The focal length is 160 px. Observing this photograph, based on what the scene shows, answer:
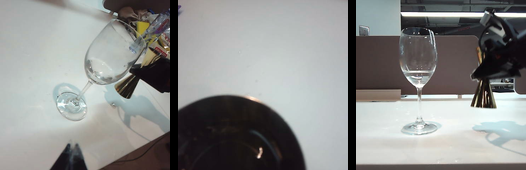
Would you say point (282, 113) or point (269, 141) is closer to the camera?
point (269, 141)

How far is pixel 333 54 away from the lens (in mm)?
291

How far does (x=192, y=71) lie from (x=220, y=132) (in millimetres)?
149

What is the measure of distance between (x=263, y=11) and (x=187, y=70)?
244 mm

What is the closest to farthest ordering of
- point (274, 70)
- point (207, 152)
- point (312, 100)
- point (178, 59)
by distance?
point (207, 152) < point (312, 100) < point (274, 70) < point (178, 59)

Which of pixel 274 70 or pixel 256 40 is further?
pixel 256 40

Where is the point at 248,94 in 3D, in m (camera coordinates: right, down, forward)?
(-0.023, 0.016, 0.259)

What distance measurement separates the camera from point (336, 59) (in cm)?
28.5

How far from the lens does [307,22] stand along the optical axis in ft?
1.188

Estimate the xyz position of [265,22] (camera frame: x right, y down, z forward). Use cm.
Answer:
(0.6, -14.9, 38.5)

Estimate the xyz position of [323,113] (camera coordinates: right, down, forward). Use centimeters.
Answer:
(8.2, 4.0, 22.5)

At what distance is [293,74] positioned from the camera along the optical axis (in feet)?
0.902

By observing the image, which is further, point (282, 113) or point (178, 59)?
point (178, 59)

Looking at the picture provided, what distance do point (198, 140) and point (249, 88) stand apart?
0.353 ft

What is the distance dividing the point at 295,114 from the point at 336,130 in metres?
0.054

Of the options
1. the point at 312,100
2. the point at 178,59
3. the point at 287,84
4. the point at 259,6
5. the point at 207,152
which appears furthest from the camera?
the point at 259,6

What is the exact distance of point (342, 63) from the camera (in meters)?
0.277

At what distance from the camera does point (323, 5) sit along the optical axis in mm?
398

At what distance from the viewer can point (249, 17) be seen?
409 millimetres

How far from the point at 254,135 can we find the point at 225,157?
0.044 meters

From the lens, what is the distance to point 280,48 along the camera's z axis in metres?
0.321

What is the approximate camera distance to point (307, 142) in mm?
204

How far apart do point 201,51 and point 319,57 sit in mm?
240
